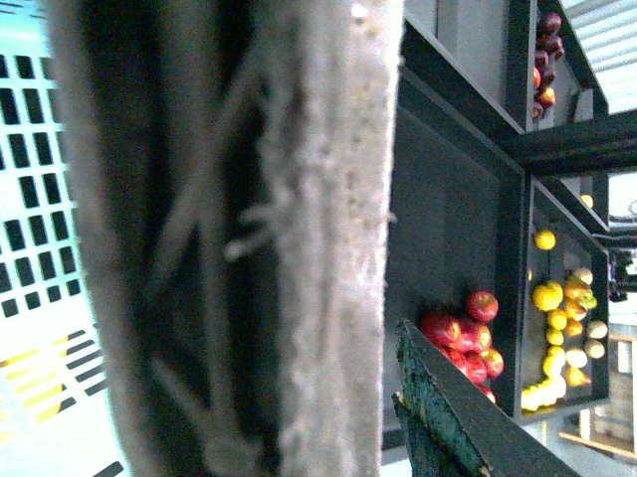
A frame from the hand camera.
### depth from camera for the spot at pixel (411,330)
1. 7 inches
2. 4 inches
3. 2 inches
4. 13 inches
2

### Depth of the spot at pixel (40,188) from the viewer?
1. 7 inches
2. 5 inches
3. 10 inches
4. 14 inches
3

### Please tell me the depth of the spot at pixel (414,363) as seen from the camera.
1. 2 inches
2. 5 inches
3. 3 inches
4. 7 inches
3

